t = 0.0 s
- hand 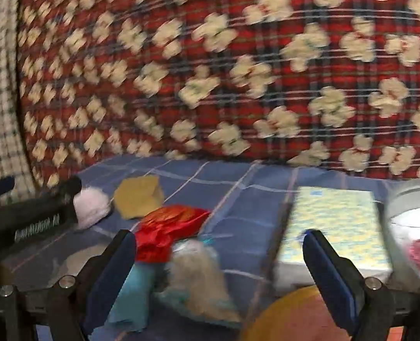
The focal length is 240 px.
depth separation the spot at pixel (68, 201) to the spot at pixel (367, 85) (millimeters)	178
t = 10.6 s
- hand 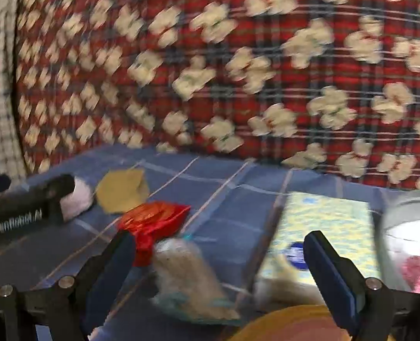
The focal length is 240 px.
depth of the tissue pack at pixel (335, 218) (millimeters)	194
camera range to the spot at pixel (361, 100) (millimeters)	311
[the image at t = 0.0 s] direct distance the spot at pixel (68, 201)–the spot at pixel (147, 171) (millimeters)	343
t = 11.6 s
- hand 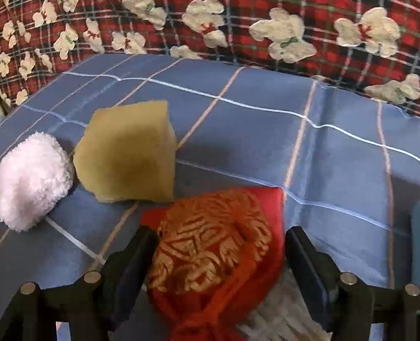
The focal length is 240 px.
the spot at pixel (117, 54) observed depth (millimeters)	344
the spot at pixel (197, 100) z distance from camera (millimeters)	235
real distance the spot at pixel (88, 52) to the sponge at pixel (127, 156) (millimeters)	389
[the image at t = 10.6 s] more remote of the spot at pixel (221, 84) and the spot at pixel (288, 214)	spot at pixel (221, 84)
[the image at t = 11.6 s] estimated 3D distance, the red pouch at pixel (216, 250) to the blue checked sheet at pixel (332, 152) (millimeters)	145
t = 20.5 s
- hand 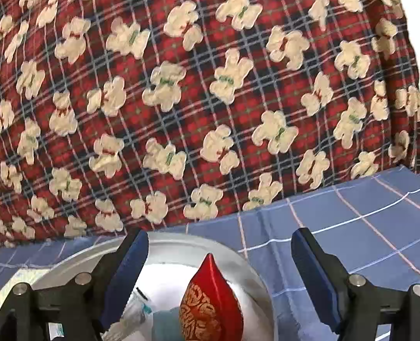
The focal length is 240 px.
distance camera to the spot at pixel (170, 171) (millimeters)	398
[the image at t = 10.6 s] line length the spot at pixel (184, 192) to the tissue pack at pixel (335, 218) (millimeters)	221
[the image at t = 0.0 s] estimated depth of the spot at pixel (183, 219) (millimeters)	244
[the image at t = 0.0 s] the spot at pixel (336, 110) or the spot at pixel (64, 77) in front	spot at pixel (336, 110)
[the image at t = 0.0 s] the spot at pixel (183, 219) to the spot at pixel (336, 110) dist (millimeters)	307
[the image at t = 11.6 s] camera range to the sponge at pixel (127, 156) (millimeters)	132
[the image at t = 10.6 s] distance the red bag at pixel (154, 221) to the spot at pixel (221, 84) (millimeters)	268
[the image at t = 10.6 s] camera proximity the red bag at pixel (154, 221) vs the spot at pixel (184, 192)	red bag at pixel (154, 221)
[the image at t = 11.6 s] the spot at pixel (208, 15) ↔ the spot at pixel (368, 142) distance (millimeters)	229
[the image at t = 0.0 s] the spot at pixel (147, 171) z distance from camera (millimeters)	477
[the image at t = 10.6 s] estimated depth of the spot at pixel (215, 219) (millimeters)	290
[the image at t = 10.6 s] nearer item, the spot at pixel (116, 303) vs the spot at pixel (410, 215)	spot at pixel (116, 303)
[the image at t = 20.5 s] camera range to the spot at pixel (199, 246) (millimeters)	245
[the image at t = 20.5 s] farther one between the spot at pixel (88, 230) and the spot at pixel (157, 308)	spot at pixel (88, 230)
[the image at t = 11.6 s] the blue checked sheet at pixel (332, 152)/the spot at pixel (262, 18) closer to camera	blue checked sheet at pixel (332, 152)
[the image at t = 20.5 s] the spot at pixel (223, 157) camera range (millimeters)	392
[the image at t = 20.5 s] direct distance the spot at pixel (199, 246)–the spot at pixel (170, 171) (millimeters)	181
